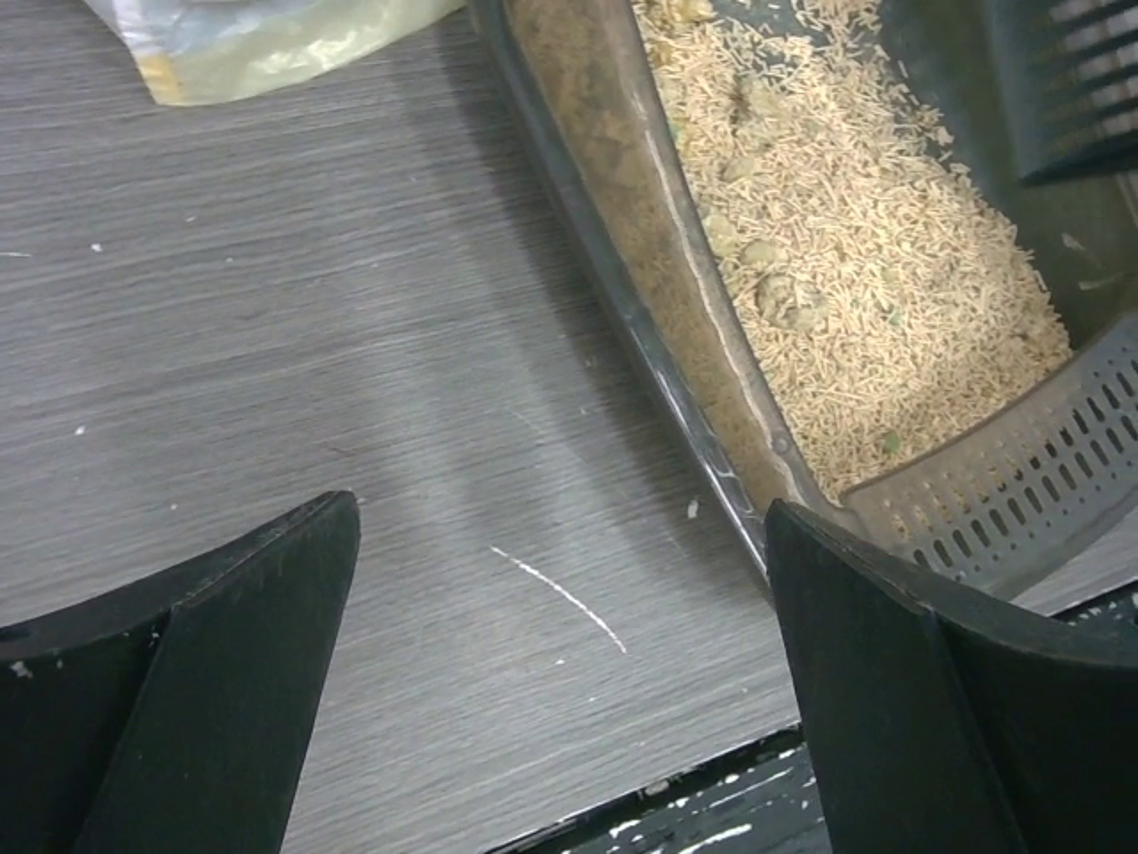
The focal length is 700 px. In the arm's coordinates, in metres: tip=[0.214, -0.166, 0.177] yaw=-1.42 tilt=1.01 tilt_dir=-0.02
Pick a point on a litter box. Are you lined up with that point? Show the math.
Litter box: pixel (1009, 499)
Where the gripper would land if lowered vertically: (467, 504)
Offset right in the image ≈ 0.210 m
Offset up in the image ≈ 0.004 m
Image right, in the arm's axes = (cos(yaw), sin(yaw)) = (cos(-1.42), sin(-1.42)) = (0.150, -0.989)
Image up, in the arm's axes = (-sin(yaw), cos(yaw)) = (0.989, 0.150)
Move = offset right · image right + offset up · image up = 0.210 · (0.150, -0.989) + 0.004 · (0.989, 0.150) = (0.035, -0.207) m
Goal = tip + move = (0.214, -0.166) + (0.035, -0.207) = (0.249, -0.373) m
Distance to move = √(0.035² + (-0.207)²) = 0.210 m
Lined up (within 0.02 m)? 0.210 ≥ 0.02, so no
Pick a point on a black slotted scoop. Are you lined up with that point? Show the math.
Black slotted scoop: pixel (1064, 54)
Where the gripper would land if lowered vertically: (467, 504)
Offset right in the image ≈ 0.254 m
Offset up in the image ≈ 0.205 m
Image right, in the arm's axes = (cos(yaw), sin(yaw)) = (cos(-1.42), sin(-1.42)) = (0.150, -0.989)
Image up, in the arm's axes = (-sin(yaw), cos(yaw)) = (0.989, 0.150)
Move = offset right · image right + offset up · image up = 0.254 · (0.150, -0.989) + 0.205 · (0.989, 0.150) = (0.241, -0.220) m
Goal = tip + move = (0.214, -0.166) + (0.241, -0.220) = (0.455, -0.386) m
Distance to move = √(0.241² + (-0.220)²) = 0.326 m
Lined up (within 0.02 m)? 0.326 ≥ 0.02, so no
